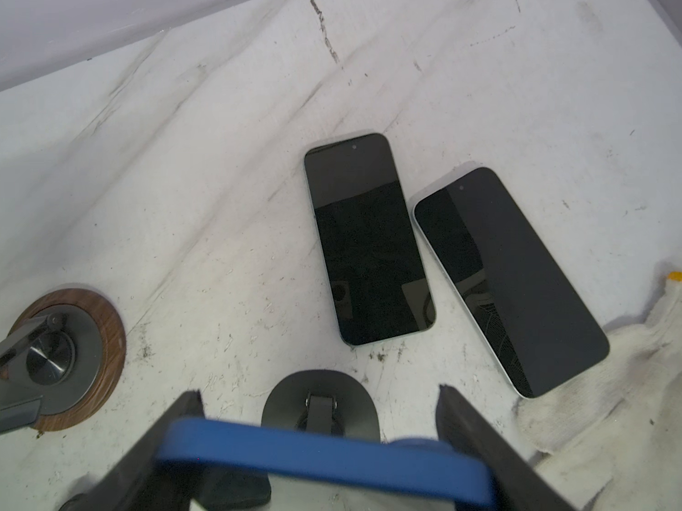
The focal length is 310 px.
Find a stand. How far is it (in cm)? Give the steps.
Position in the image: (285, 408)
Edge pixels: (269, 394), (375, 409)
Apparent span = √((375 − 269)² + (409 − 394)²) = 107 px
Actual span ≈ 7.6 cm
Distance from the camera = focal length × actual span ÷ apparent span = 310 × 7.6 ÷ 107 = 22.0 cm
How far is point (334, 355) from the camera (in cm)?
22.5
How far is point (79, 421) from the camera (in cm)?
22.0
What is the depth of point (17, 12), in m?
0.27
